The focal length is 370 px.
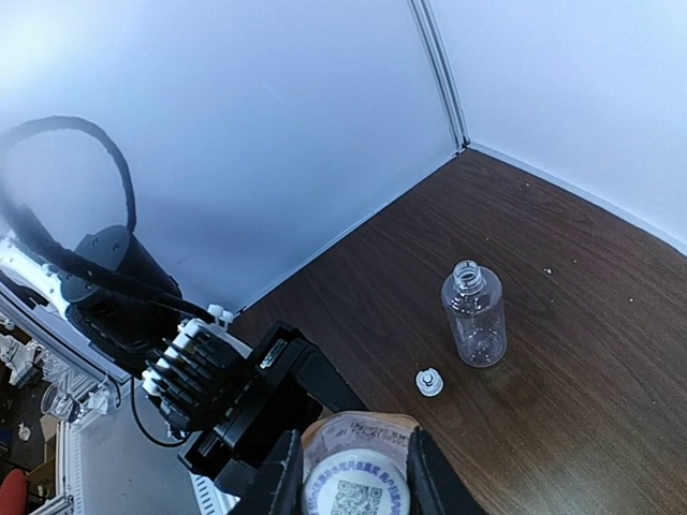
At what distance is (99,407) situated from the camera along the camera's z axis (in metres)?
0.643

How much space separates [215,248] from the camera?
667 mm

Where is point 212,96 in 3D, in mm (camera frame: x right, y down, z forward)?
(-228, -266, 539)

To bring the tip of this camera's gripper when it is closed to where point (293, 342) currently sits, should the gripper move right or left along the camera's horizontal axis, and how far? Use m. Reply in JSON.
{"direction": "left", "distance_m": 0.031}

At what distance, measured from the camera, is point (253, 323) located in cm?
67.5

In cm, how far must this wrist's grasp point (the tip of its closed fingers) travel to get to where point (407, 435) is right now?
1.5

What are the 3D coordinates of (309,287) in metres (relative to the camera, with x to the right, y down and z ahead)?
(-0.074, 0.059, 0.683)

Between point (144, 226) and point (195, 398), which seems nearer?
point (195, 398)

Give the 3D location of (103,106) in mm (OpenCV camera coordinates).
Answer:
(-389, -236, 453)

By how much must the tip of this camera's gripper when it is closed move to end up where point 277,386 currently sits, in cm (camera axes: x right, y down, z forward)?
(-3.7, 1.0, 7.8)

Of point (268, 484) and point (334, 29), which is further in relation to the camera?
point (334, 29)

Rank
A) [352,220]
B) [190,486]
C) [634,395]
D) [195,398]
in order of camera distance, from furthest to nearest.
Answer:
[352,220] → [190,486] → [634,395] → [195,398]

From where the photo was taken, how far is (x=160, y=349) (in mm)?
196

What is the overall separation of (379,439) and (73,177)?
0.628m

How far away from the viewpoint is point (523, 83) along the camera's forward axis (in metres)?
0.553

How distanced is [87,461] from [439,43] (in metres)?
1.191

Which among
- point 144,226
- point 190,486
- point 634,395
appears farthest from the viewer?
point 144,226

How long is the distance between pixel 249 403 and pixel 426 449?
0.113 meters

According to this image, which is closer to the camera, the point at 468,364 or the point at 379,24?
the point at 468,364

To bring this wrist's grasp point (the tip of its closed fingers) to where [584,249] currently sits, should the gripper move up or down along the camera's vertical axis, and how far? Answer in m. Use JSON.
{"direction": "up", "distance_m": 0.064}

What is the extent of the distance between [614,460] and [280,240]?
67.8cm

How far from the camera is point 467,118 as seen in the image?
762 millimetres

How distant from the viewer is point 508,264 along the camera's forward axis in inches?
21.25

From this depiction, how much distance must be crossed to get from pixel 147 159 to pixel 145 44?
192mm

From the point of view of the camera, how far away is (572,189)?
22.95 inches

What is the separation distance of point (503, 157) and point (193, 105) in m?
0.620

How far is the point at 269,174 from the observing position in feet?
2.158
